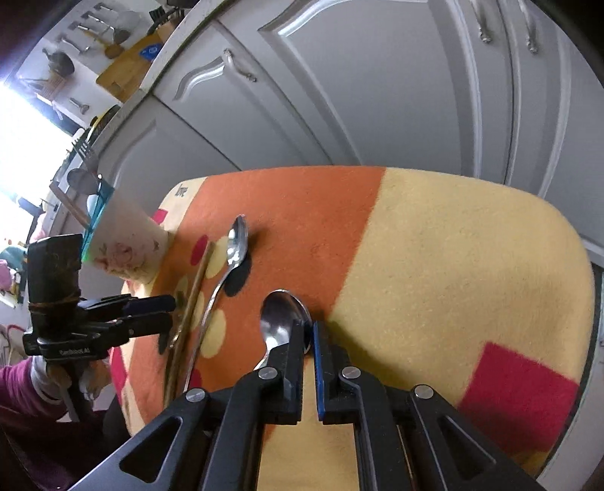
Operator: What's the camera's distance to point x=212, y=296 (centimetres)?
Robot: The depth is 18.3 cm.
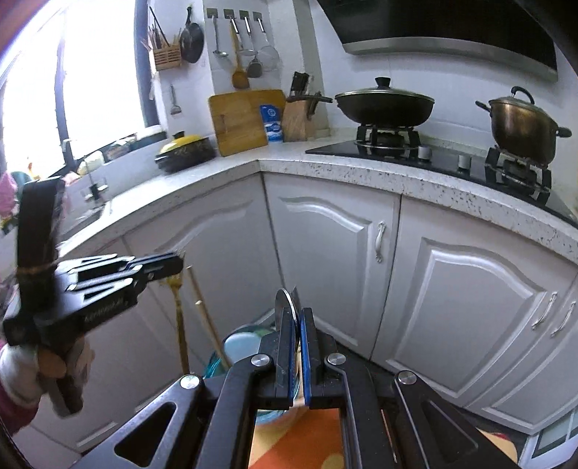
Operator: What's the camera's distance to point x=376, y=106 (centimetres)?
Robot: The depth is 52.0 cm.
